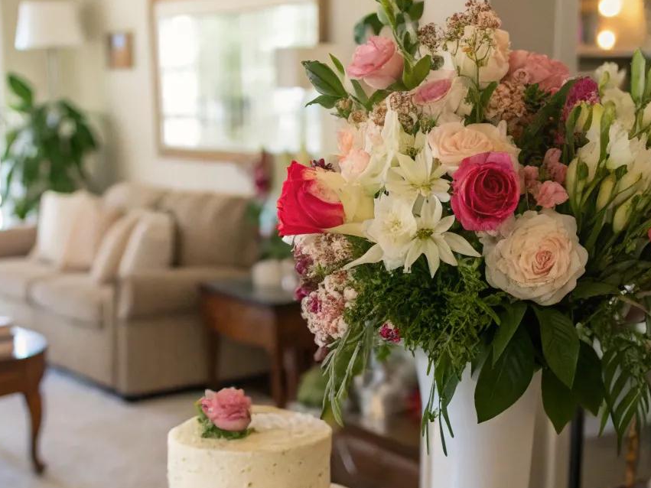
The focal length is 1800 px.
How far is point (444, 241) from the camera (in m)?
1.87
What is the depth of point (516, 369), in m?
1.96
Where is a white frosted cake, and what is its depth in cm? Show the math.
Location: (251, 475)
Endpoints: (168, 487), (330, 463)
Span in pixels = √((330 − 168)² + (487 − 463)²) = 164 px
Actual span ≈ 20.3 cm
Depth = focal length × actual span ÷ span in pixels = 1800 × 20.3 ÷ 164 = 222.8 cm
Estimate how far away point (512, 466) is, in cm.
209.2
